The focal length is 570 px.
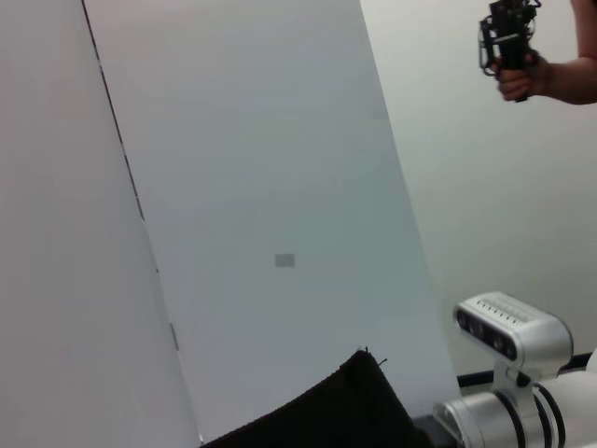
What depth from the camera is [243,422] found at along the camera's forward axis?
35.07 inches

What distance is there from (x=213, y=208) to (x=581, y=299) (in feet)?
5.627

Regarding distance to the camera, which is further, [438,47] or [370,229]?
[438,47]

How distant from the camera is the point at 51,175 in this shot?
0.676m

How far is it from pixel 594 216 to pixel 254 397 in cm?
164.8

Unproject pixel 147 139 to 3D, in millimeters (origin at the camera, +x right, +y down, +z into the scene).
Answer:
(-217, -131, 857)

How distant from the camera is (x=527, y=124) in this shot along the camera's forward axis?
200.8 cm

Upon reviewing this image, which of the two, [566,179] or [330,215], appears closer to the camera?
[330,215]

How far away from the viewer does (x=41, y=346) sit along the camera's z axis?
593 mm

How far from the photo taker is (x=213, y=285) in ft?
2.861

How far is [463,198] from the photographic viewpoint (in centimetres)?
206.8

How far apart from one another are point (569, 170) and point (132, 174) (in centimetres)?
168.4

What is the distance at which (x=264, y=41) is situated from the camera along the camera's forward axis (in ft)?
2.740

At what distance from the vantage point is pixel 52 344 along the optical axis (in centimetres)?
60.9

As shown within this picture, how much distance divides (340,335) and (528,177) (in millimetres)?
1433

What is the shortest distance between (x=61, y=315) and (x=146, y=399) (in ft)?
0.638

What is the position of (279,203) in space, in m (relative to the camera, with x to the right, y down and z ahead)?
(-0.020, -0.036, 0.857)

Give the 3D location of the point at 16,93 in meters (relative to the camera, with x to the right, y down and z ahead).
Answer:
(-0.310, -0.149, 0.646)

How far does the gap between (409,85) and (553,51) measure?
483mm

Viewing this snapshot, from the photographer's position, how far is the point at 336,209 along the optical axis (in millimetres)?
854

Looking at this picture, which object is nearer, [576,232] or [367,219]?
[367,219]
